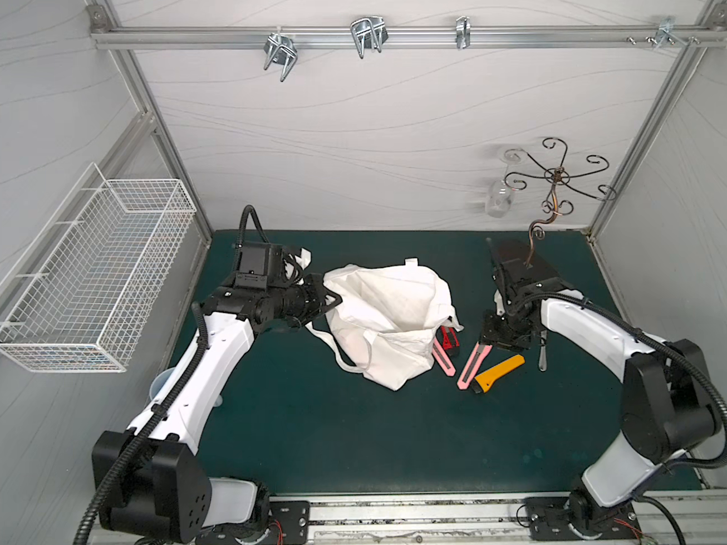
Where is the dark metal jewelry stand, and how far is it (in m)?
(554, 173), 0.908 m
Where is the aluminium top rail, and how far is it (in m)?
(703, 35), 0.804 m
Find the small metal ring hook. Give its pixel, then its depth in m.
(462, 43), 0.800 m
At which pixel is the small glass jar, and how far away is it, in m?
(502, 194), 1.006 m
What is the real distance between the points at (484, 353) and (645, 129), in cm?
67.7
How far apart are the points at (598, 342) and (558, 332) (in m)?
0.088
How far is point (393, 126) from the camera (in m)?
1.017
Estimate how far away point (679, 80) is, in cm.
89.4
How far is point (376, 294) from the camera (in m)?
0.996
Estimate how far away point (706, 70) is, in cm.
86.0
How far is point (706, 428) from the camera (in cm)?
48.1
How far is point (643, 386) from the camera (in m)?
0.468
